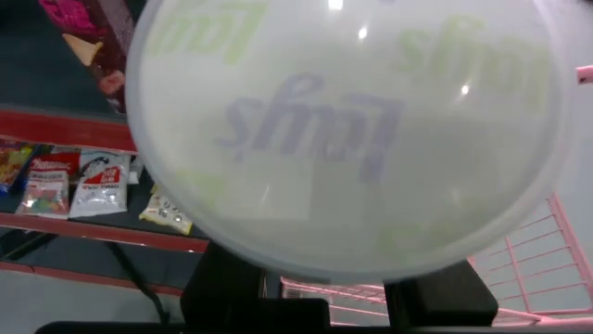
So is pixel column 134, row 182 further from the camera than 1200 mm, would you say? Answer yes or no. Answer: no
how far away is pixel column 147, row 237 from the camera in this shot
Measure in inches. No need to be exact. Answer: 29 in
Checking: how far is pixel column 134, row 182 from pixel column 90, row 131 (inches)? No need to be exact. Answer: 17 in
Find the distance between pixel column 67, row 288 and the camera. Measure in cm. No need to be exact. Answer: 112 cm
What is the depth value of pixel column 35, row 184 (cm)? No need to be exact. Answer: 77 cm
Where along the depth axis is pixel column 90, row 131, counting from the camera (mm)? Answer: 383 mm
